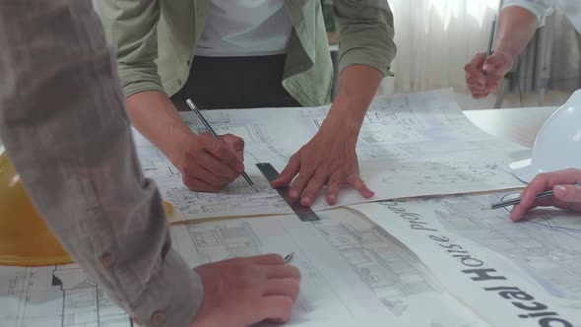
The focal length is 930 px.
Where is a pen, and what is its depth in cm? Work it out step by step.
Location: (213, 132)
Edges: (187, 99), (252, 184)
Size in the image = √((252 − 187)² + (184 − 99)²) = 107 px
True size ≈ 17.2 cm
Depth = focal length × true size / size in the image = 930 × 17.2 / 107 = 149.5 cm
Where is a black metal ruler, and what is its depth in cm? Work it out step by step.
Location: (285, 194)
Edges: (259, 163), (312, 221)
Size in the image = √((312 − 259)² + (221 − 163)²) = 79 px
True size ≈ 11.3 cm
Depth = focal length × true size / size in the image = 930 × 11.3 / 79 = 133.0 cm
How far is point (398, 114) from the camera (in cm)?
174.9
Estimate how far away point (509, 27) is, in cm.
182.8
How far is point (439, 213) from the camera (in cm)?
130.7
